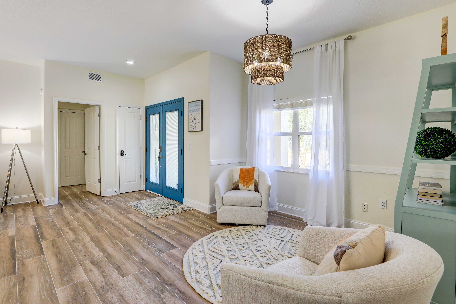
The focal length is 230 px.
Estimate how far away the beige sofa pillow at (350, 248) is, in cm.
98.0
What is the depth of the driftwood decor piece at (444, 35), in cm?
163.2
